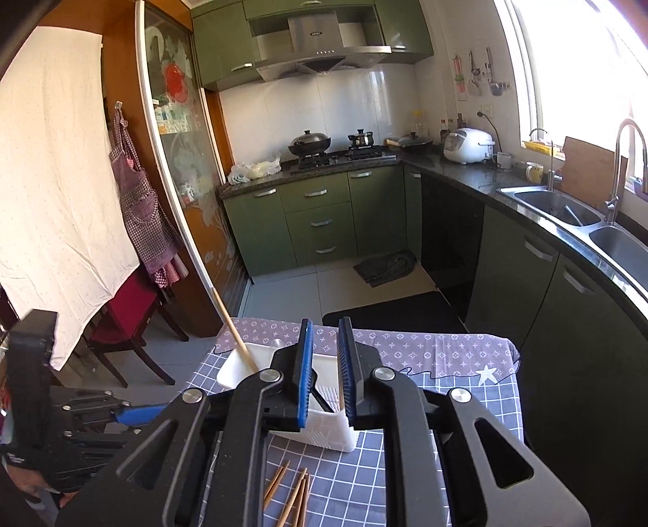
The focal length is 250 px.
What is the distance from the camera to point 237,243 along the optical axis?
5.849ft

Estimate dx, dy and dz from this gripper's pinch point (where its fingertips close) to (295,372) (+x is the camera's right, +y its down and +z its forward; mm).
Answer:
(-10, 0, -47)

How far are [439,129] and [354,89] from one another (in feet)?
2.569

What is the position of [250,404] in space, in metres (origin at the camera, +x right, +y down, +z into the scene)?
(-0.021, 0.040, 0.064)

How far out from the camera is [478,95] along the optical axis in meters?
1.102

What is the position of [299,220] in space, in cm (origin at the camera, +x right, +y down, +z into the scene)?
(-16.1, -32.8, 173.0)

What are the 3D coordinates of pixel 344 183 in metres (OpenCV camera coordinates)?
(0.147, -0.562, 1.603)

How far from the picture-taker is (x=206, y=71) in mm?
1215

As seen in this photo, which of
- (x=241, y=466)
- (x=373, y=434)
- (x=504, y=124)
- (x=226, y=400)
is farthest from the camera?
(x=504, y=124)

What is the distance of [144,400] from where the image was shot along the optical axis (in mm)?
1100

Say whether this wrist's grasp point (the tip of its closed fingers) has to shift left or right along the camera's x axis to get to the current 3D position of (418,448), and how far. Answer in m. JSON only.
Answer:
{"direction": "right", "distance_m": 0.023}

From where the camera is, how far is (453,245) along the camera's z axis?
1146 millimetres

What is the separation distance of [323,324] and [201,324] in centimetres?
80.0

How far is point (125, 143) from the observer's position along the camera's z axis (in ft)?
2.700

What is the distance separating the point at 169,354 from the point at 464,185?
1.995 m

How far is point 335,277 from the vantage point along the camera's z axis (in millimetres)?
1885

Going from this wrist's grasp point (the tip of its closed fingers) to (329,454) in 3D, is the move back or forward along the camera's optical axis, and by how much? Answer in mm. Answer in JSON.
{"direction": "forward", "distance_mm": 143}

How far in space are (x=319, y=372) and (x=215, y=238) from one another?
4.690 ft

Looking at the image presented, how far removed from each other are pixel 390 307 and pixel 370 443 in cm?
127.0

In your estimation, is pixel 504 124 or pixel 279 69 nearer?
pixel 504 124

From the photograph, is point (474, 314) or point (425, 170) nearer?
point (474, 314)

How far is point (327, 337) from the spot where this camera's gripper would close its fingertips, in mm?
349

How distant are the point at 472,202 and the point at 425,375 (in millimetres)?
830

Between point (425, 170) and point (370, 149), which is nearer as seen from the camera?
point (425, 170)

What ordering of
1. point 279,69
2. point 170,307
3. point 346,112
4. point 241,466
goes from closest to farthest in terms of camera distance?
point 241,466 < point 279,69 < point 170,307 < point 346,112

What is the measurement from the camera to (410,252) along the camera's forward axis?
1.909 m

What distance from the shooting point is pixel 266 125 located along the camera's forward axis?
1819 mm
